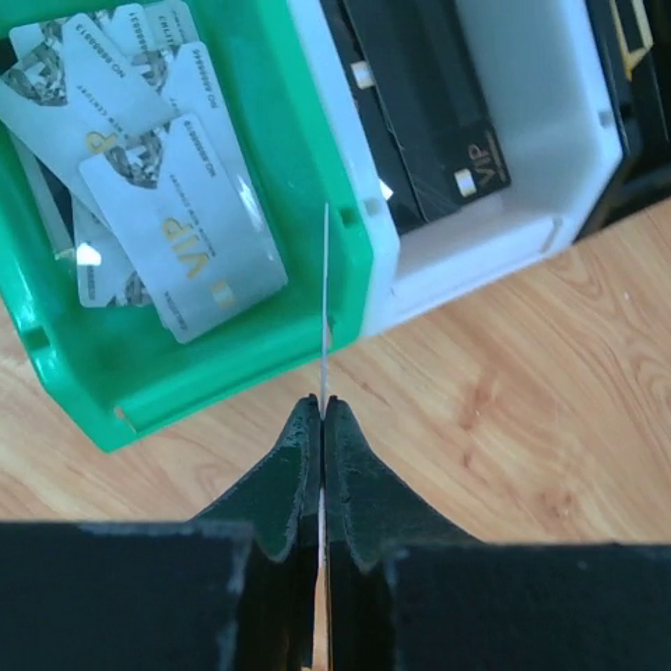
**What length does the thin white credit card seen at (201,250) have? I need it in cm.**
approximately 8.3 cm

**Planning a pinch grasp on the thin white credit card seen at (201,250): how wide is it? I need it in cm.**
approximately 5.4 cm

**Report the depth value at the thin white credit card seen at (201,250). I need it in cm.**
approximately 26.2 cm

